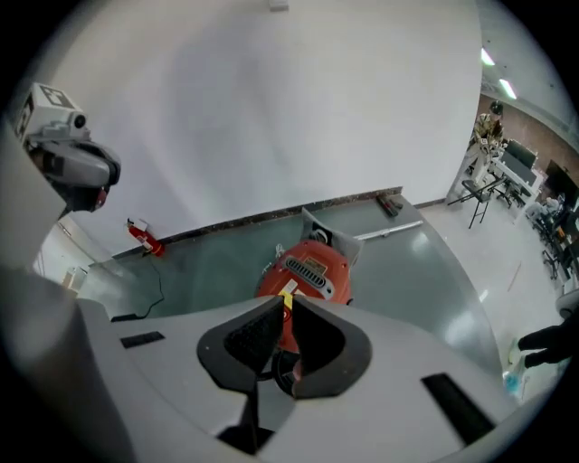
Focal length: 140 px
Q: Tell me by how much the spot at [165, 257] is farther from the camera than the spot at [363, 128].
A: About 29.7 centimeters
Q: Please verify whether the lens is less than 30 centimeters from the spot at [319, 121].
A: No
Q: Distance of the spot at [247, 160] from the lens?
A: About 76.3 centimeters
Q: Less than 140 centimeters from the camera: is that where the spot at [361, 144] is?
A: Yes
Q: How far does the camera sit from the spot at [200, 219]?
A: About 99.8 centimeters
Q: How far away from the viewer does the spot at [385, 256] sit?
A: About 76.4 centimeters
